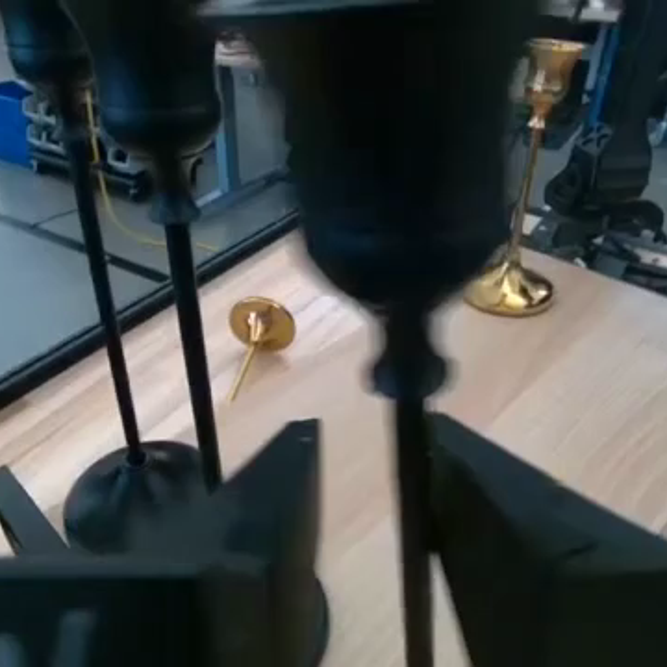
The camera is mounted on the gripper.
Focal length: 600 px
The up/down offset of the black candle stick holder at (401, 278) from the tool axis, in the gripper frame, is 0.04 metres up.
